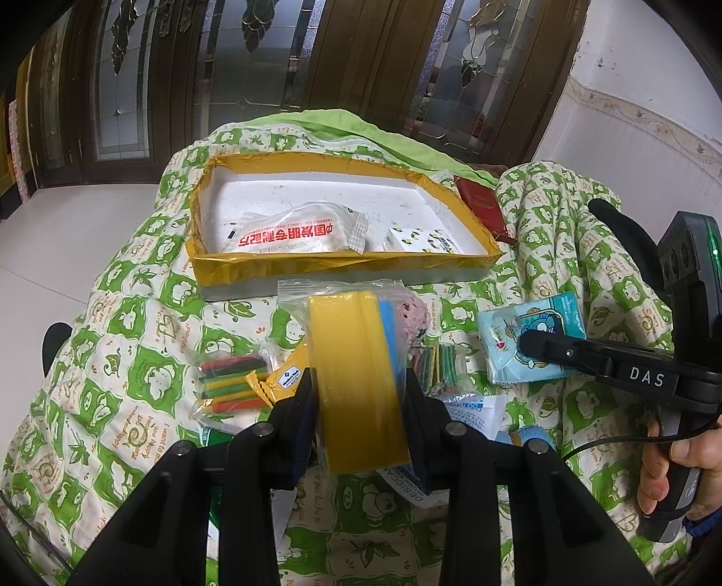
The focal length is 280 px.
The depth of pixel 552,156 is 0.879 metres.
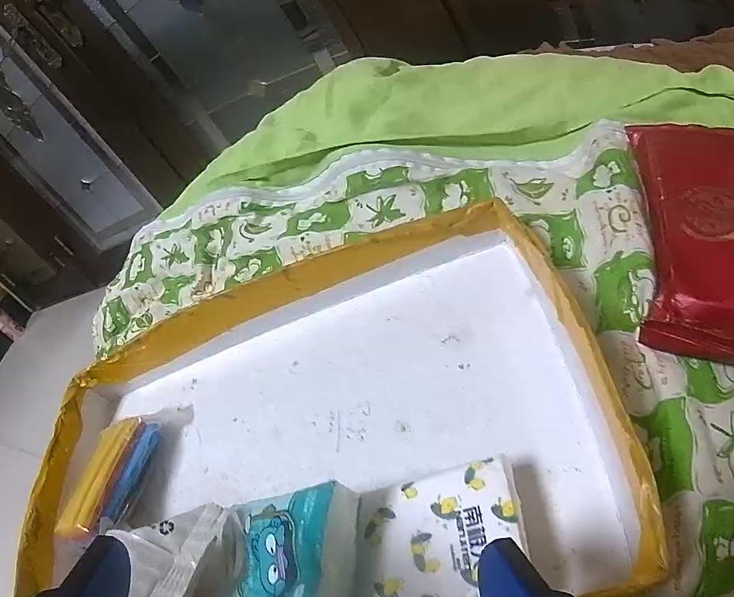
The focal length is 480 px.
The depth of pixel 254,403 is 0.249 metres.
